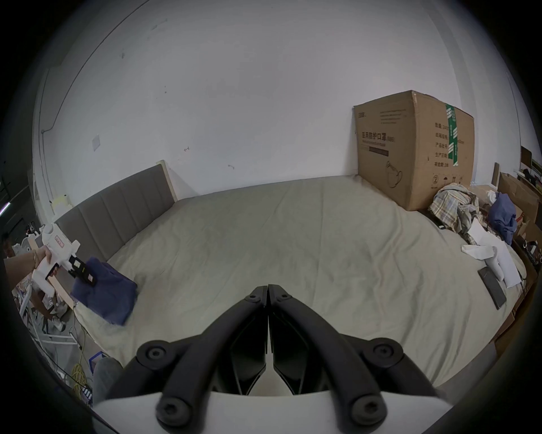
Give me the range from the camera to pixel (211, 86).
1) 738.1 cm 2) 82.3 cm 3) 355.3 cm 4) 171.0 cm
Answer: 2) 82.3 cm
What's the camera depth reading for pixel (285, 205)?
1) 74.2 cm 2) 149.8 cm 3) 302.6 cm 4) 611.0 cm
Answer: 1) 74.2 cm
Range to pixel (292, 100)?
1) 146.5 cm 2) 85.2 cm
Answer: 2) 85.2 cm
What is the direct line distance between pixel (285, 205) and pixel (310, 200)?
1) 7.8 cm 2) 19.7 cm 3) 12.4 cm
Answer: 3) 12.4 cm
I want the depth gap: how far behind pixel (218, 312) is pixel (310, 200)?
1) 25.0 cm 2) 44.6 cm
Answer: 2) 44.6 cm
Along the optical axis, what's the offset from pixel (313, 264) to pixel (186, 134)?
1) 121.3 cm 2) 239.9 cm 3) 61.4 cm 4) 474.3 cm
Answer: 3) 61.4 cm
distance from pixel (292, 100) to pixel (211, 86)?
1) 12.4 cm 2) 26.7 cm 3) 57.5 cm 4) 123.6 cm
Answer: 3) 57.5 cm
